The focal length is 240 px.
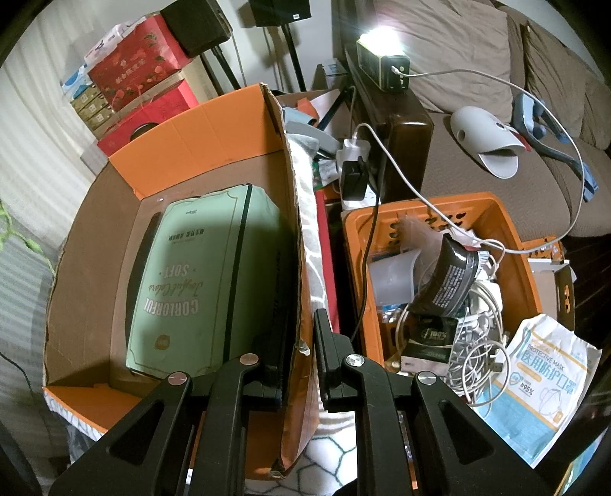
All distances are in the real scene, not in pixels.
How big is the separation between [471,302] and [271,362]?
0.277 m

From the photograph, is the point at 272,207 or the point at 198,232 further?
the point at 272,207

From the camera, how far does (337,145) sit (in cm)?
51.0

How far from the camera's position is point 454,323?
0.709 feet

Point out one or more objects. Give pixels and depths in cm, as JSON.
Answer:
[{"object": "orange cardboard box", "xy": [214, 126], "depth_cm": 22.9}, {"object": "green tissue pack", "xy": [206, 275], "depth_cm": 11.4}]

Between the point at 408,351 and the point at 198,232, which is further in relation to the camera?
the point at 408,351

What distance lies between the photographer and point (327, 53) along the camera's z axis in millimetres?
709

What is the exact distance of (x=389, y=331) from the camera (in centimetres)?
27.4

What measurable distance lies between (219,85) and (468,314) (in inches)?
40.71

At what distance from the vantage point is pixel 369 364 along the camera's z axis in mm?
73

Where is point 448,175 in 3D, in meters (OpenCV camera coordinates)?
(0.323, -0.171, 0.414)

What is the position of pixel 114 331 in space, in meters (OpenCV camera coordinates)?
(-0.216, 0.091, 0.200)

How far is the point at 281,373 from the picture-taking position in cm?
7.5

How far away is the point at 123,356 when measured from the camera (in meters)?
0.184

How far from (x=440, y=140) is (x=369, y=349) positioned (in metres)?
0.537

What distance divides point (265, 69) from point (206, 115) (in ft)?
2.760

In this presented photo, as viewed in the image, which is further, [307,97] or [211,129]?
[307,97]

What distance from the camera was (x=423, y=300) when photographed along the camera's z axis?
23.9 centimetres
